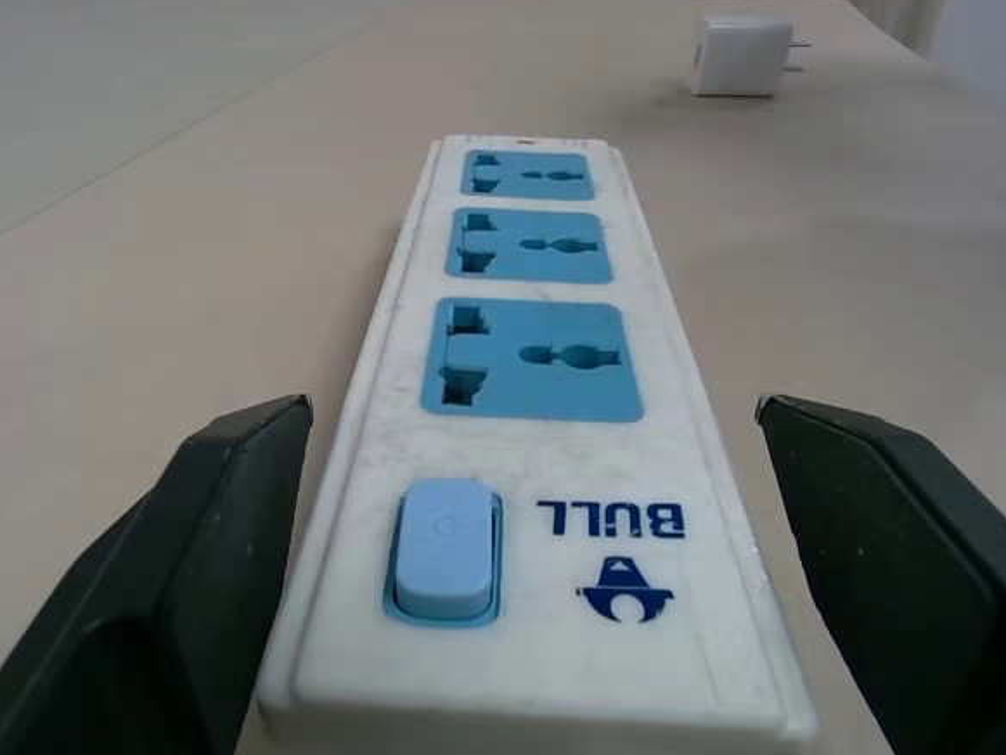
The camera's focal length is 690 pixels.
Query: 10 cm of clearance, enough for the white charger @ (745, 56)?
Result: yes
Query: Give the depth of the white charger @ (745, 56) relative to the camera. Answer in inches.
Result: 13.5 in
